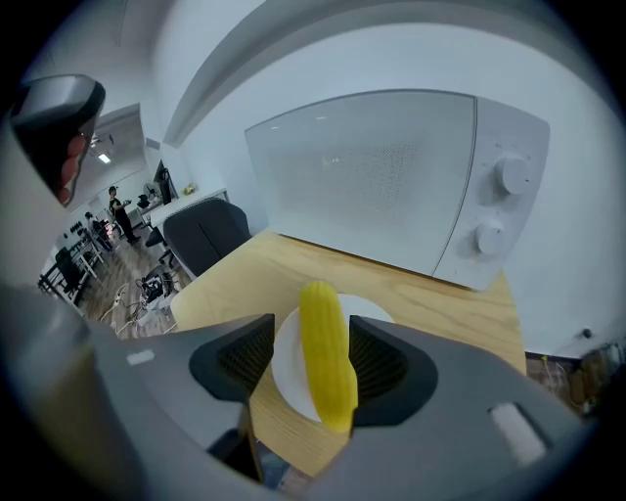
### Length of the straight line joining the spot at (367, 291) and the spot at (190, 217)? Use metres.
0.740 m

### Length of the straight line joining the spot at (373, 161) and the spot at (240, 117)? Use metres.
0.871 m

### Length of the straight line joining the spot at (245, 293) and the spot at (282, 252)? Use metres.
0.118 m

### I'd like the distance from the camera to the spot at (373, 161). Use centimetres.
15.6 cm

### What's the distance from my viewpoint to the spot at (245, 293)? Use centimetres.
24.4 cm

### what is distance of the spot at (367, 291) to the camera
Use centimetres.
21.3 cm

